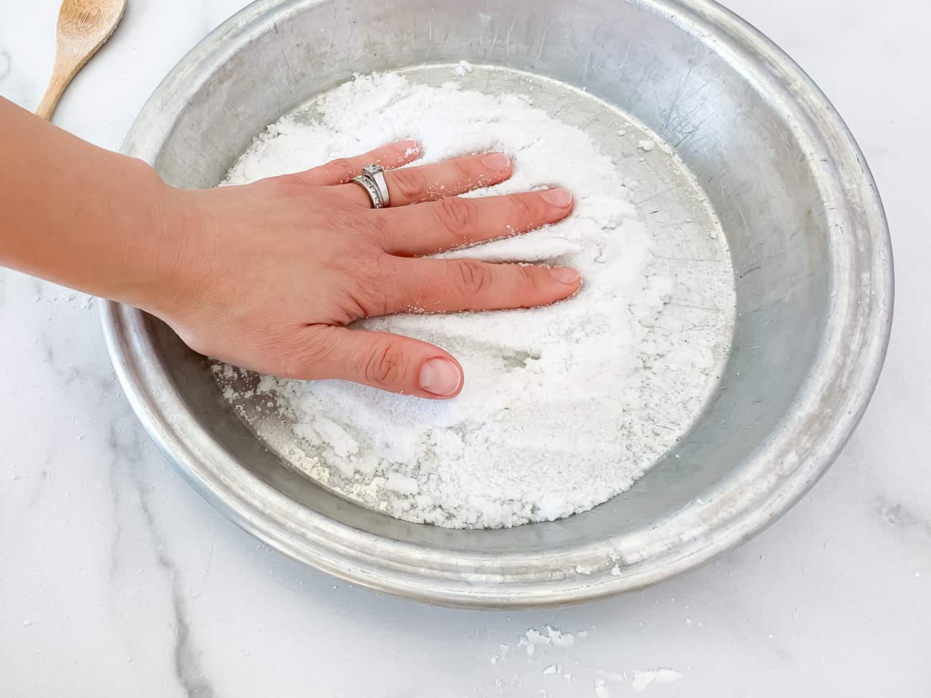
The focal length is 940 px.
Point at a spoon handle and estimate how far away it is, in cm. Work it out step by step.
Pixel: (54, 90)
Opposite edges: (40, 118), (65, 69)
Apparent size = sqrt((65 - 40)**2 + (118 - 69)**2) = 55 px
Real size ~ 2.5 cm
Depth = focal length * real size / apparent size = 940 * 2.5 / 55 = 42.7 cm
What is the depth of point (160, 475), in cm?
35.8
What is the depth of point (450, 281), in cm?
35.5
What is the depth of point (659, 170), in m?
0.416
